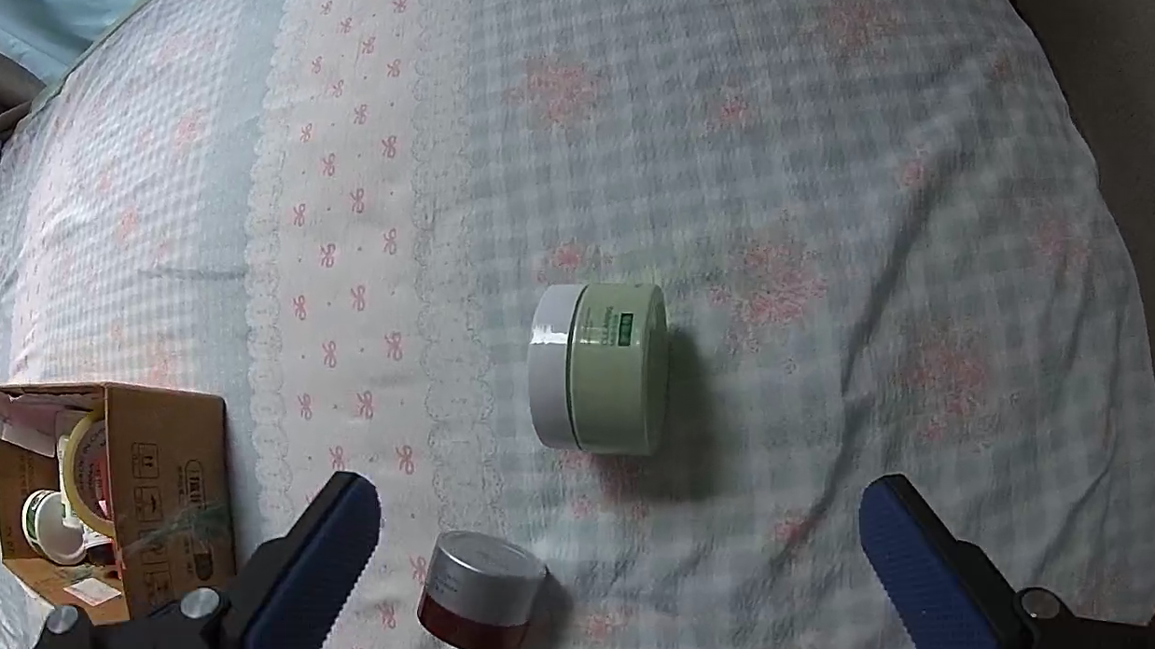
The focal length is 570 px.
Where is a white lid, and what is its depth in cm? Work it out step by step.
Position in the image: (550, 372)
Opposite edges: (550, 447), (557, 285)
Span in pixels = sqrt((557 - 550)^2 + (447 - 285)^2) = 162 px
Actual span ≈ 6.2 cm
Distance = focal length * actual span / span in pixels = 570 * 6.2 / 162 = 21.8 cm
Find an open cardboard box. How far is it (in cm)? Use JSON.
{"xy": [172, 483], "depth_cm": 26.3}
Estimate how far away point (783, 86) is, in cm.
26.4
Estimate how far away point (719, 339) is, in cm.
24.9
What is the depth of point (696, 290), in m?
0.256
